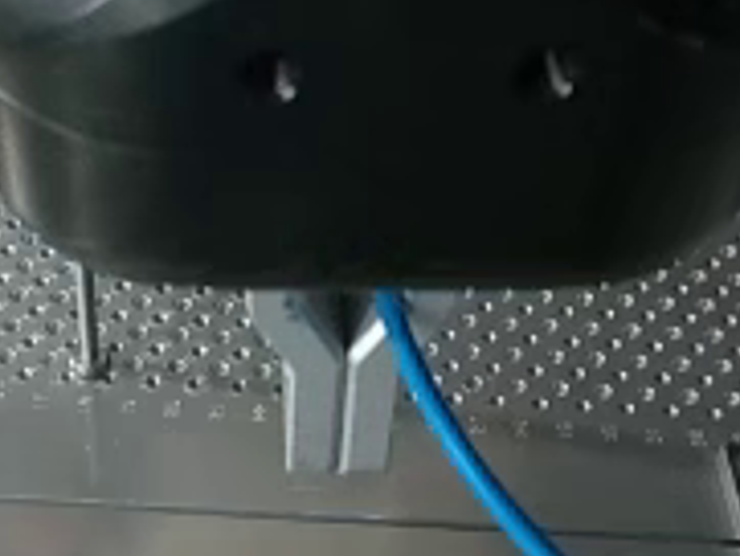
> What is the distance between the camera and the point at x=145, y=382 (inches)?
Approximately 22.2 in
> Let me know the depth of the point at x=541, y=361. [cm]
Approximately 60.0 cm
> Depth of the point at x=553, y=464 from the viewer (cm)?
Approximately 55.7 cm
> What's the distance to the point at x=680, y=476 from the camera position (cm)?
Approximately 56.0 cm
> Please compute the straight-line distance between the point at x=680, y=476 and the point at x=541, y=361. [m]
Approximately 0.083 m
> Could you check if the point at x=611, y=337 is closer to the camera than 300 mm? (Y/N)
N
